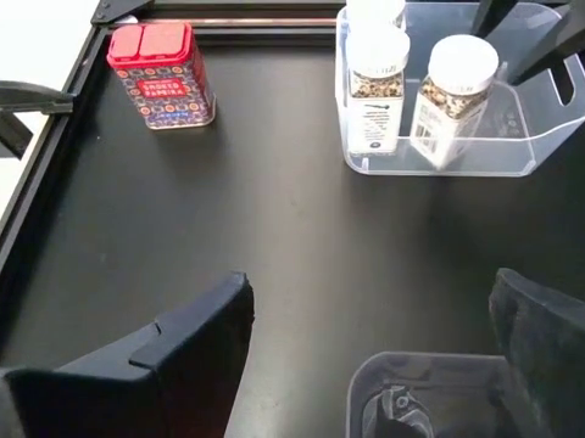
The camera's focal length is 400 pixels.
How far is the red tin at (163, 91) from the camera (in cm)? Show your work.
True span ≈ 9.2 cm
Edge pixels: (145, 24), (174, 128)
Apparent span = √((174 − 145)² + (128 − 24)²) = 108 px
Distance from the camera = focal length × true span / apparent span = 400 × 9.2 / 108 = 34.1 cm
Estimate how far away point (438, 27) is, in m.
0.386
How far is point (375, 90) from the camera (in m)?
0.292
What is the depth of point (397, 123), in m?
0.324
